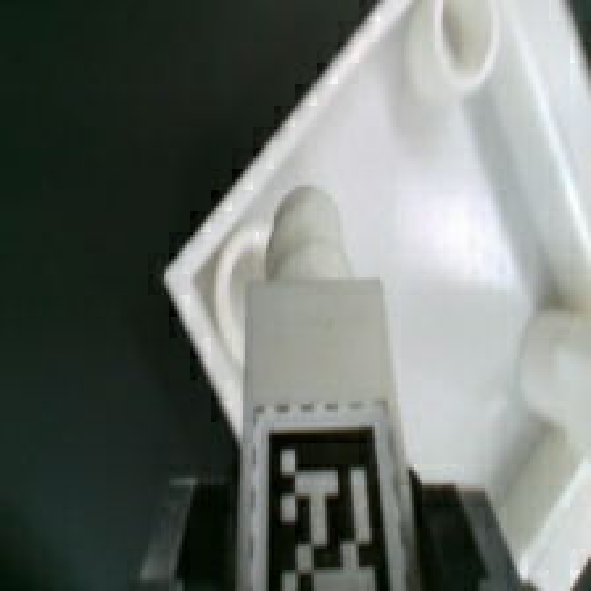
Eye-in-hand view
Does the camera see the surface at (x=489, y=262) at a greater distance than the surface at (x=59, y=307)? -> Yes.
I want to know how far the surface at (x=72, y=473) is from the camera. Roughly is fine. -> Roughly 0.18 m.
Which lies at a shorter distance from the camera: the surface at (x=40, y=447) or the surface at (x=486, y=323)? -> The surface at (x=40, y=447).
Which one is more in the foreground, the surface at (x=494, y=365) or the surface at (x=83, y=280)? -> The surface at (x=83, y=280).
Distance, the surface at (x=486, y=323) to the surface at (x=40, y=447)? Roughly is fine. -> Roughly 0.21 m.
